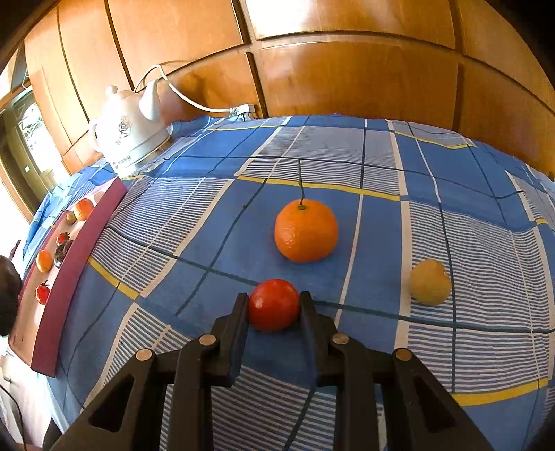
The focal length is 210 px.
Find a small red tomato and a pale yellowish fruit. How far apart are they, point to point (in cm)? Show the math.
Small red tomato: at (274, 306), depth: about 10.3 cm
Pale yellowish fruit: at (430, 282), depth: about 9.3 cm
Difference in the image plane: about 8.7 cm
Depth difference = 10.3 - 9.3 = 1.0 cm
Total distance = sqrt(difference in the image plane^2 + depth difference^2) = sqrt(8.7^2 + 1.0^2) = 8.8 cm
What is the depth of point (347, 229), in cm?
15.3
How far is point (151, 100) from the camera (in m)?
0.285
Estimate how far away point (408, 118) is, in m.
0.283
